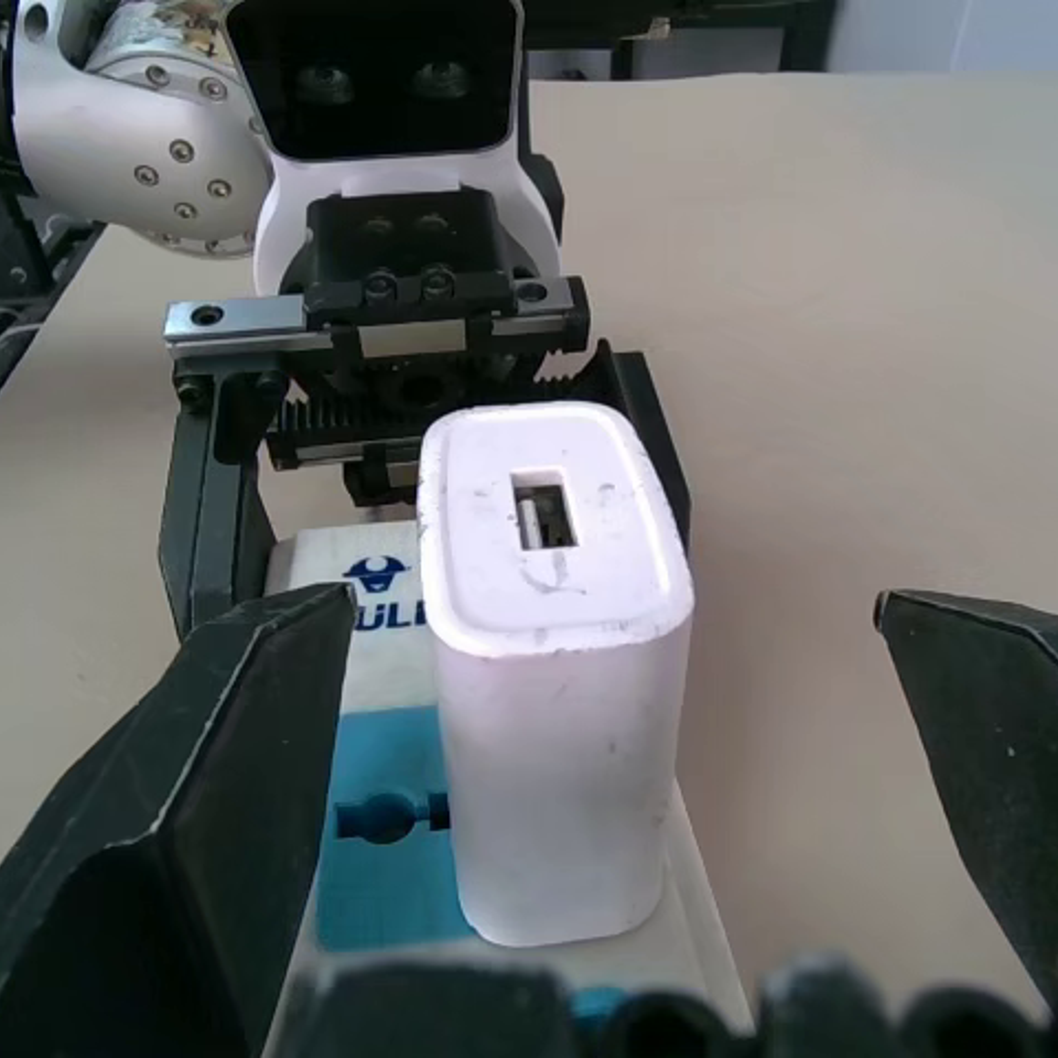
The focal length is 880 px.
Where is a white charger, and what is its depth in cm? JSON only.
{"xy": [554, 571], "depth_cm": 9.0}
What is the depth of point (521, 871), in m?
0.10
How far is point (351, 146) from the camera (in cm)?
15.7
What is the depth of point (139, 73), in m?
0.21
